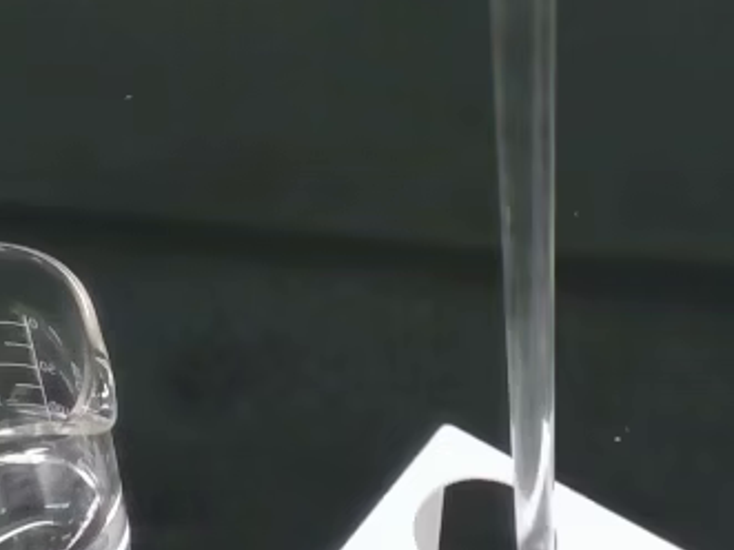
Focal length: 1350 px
I'd like the distance from the camera to the spot at pixel column 688, row 453. Reply in plain English.

I'd say 422 mm.

I'd like the distance from the camera to the spot at pixel column 251, row 535. Reply in plain English.

I'd say 396 mm.

I'd like the distance from the camera to the spot at pixel column 12, row 267. Reply in plain English.

I'd say 342 mm.

I'd like the distance from the camera to the spot at pixel column 630, row 273. Reply in plain English.

I'd say 476 mm.

I'd like the distance from the camera to the spot at pixel column 469, row 258. Reply in plain English.

I'd say 479 mm.

I'd like the distance from the camera to the spot at pixel column 657, row 382. Reply in plain English.

I'd say 442 mm.

How far is the spot at pixel column 557, row 151 from where the picture was taken? Reply in plain English.

It's 521 mm away.

Length of the straight line joining the spot at pixel column 630, row 273 and the spot at pixel column 688, row 453? Reply in plain English.

Around 77 mm, point to point.

